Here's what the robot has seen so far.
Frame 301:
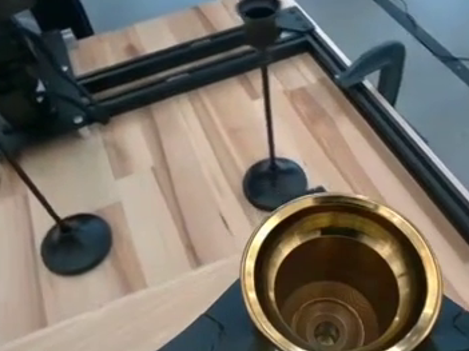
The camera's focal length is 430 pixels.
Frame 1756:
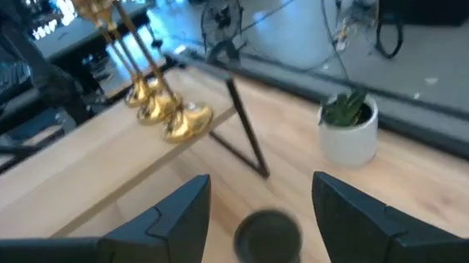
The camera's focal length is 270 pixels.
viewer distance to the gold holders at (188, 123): 30.5 centimeters
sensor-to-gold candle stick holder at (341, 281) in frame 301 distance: 9.3 centimeters
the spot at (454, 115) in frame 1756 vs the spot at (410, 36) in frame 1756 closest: the spot at (454, 115) in frame 1756
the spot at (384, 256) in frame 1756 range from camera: 6.1 centimeters
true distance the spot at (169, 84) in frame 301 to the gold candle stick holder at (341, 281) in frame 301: 50.8 centimeters
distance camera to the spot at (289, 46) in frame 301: 59.7 centimeters
